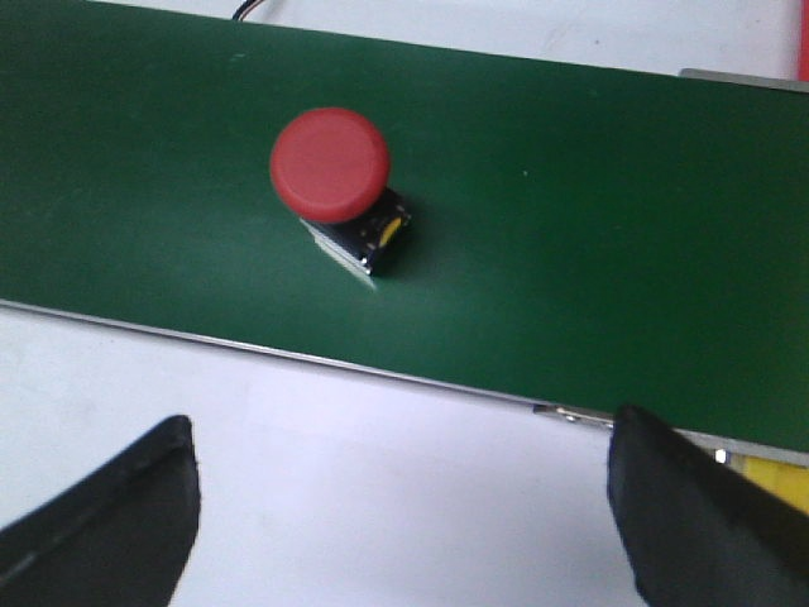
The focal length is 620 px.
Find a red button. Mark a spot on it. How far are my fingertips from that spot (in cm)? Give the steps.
Where the fingertips would meet: pixel (416, 459), depth ≈ 11.7 cm
Red button: pixel (330, 158), depth ≈ 19.7 cm
Forward = object depth − fingertip depth = 19.7 − 11.7 = 8.0 cm
Right of the fingertips ≈ -2.5 cm
Down from the fingertips ≈ -7.3 cm
Total distance = √(forward² + right² + down²) = √(8.0² + (-2.5)² + (-7.3)²) = 11.1 cm
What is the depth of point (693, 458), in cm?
9.3
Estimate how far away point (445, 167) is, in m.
0.273
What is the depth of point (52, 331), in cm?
34.0
